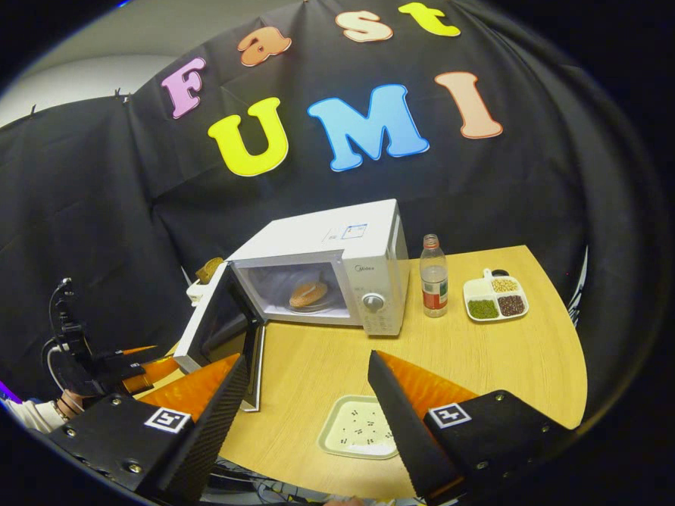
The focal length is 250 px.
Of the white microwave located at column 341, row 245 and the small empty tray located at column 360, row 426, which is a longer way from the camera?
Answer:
white microwave
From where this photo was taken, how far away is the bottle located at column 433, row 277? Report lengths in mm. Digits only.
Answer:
466
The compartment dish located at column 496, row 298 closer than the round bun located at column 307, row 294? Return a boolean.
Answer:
true
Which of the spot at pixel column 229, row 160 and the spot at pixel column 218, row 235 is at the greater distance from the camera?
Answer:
spot at pixel column 218, row 235
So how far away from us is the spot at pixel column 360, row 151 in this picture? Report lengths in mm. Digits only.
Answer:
707
